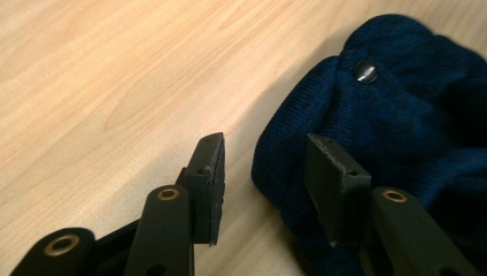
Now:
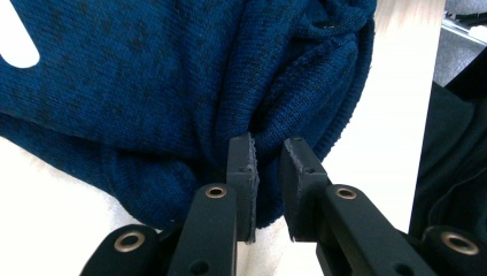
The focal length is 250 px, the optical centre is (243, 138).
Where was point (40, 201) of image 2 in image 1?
out of view
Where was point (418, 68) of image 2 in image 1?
out of view
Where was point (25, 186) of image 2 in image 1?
out of view
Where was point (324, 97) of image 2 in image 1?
moved
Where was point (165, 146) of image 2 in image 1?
moved
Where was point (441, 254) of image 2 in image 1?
on the gripper
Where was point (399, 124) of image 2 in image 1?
out of view
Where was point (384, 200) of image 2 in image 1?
out of view
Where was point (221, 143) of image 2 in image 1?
moved
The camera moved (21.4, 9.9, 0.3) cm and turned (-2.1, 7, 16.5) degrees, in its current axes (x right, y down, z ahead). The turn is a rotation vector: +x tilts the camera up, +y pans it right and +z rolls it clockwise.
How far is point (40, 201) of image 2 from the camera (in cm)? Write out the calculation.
Same point in image 1: out of view, so can't triangulate
Depth by eye ≈ 11.9 cm
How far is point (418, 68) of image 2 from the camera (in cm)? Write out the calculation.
Same point in image 1: out of view, so can't triangulate
Depth by eye ≈ 17.2 cm
